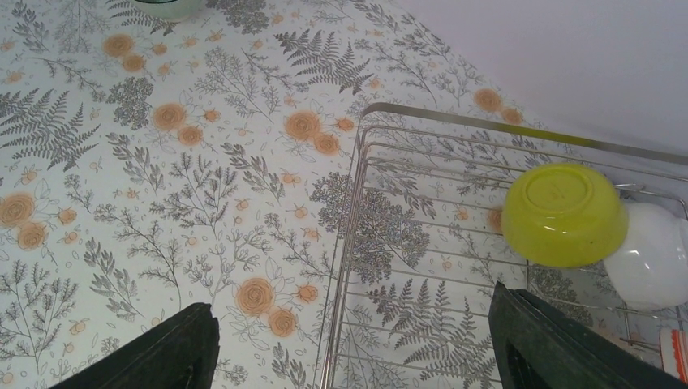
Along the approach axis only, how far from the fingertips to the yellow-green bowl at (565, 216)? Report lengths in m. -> Around 0.209 meters.
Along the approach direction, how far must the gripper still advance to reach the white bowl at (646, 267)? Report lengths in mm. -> Around 194 millimeters.
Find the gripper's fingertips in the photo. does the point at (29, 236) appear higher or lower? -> Higher.
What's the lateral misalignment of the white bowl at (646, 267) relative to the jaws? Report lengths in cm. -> Right: 26.8 centimeters.
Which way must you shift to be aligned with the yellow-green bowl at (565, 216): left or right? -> Right.
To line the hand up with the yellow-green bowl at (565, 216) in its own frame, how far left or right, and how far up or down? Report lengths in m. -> Right: 0.191 meters, down: 0.078 meters.
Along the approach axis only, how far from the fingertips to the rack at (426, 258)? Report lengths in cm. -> Around 26.4 centimeters.
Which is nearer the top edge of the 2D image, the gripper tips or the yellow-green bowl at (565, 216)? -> The yellow-green bowl at (565, 216).
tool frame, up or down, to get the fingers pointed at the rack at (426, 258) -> Down.
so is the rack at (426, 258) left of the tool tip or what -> No.
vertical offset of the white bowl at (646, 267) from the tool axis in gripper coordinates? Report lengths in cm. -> Down: 12.1 centimeters.
